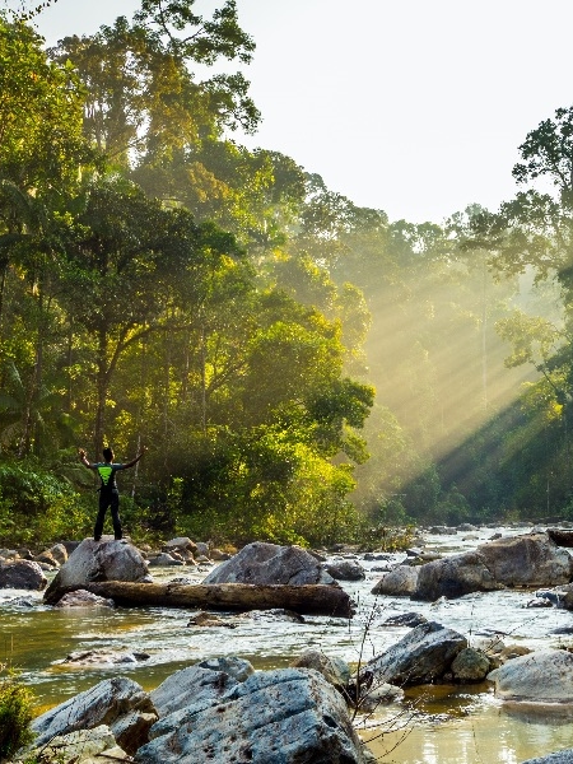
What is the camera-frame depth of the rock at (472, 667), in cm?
700.4
